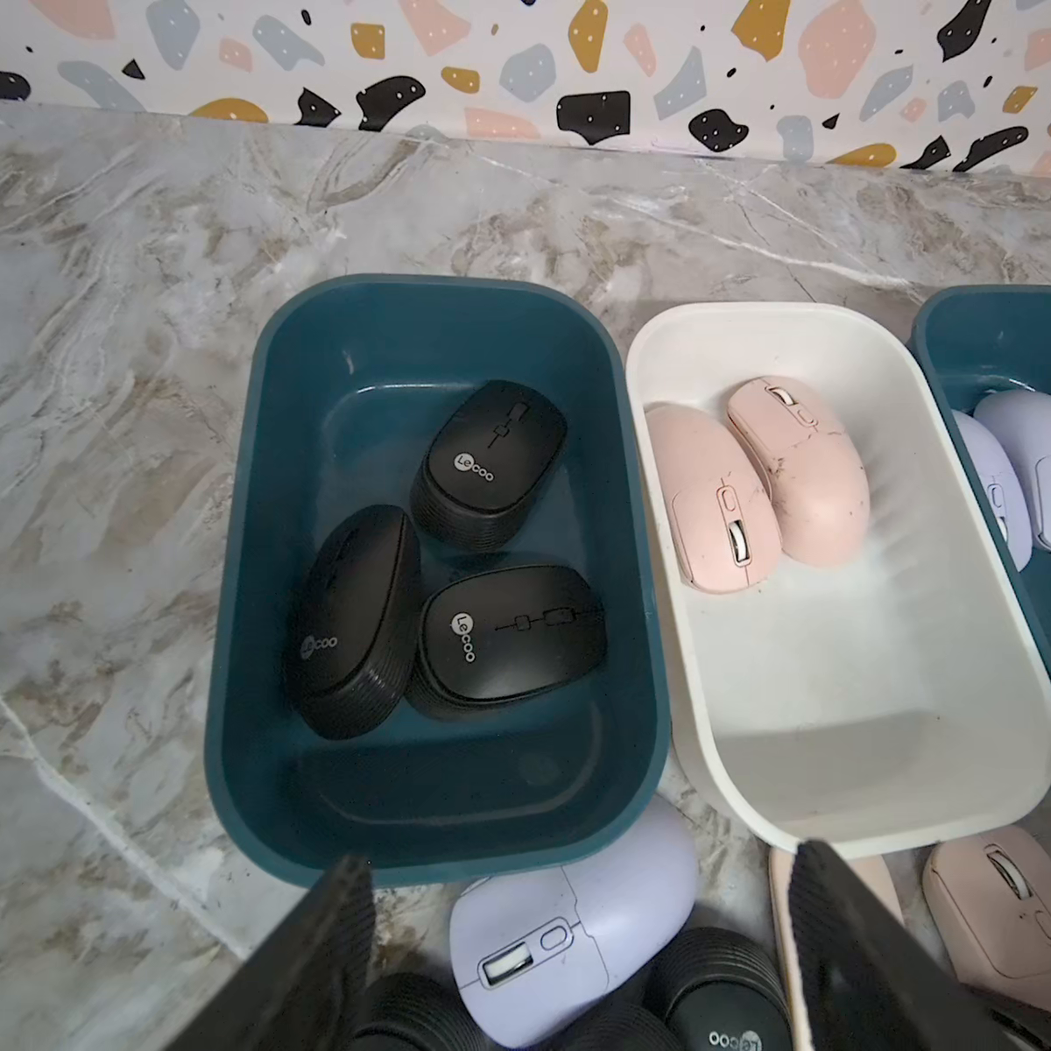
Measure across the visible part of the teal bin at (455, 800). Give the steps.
Actual span ≈ 24.0 cm
Edge pixels: (437, 278), (437, 881)
Span in the image = 881 − 278 = 603 px
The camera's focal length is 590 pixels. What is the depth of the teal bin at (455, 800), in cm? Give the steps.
Depth = focal length × actual span / span in the image = 590 × 24.0 / 603 = 23.5 cm
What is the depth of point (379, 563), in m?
0.25
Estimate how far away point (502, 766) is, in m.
0.27
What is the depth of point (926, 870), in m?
0.27
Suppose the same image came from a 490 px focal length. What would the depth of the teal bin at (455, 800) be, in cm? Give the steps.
Depth = focal length × actual span / span in the image = 490 × 24.0 / 603 = 19.5 cm
